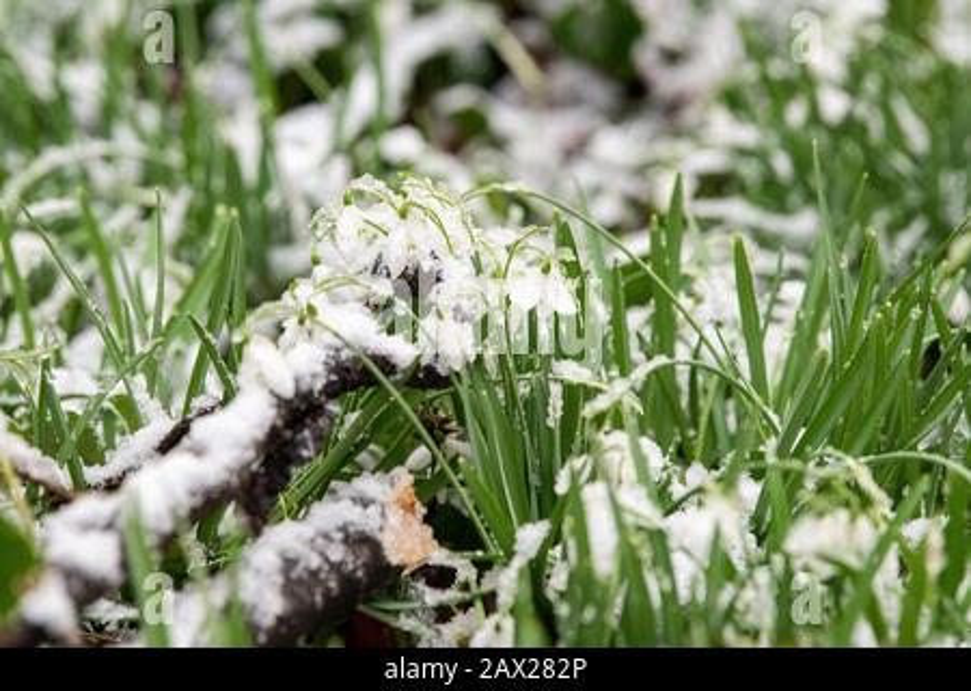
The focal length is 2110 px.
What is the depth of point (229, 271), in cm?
75.6
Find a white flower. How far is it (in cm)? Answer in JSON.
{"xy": [445, 342], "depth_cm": 67.2}
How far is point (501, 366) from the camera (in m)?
0.699
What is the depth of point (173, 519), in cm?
61.5
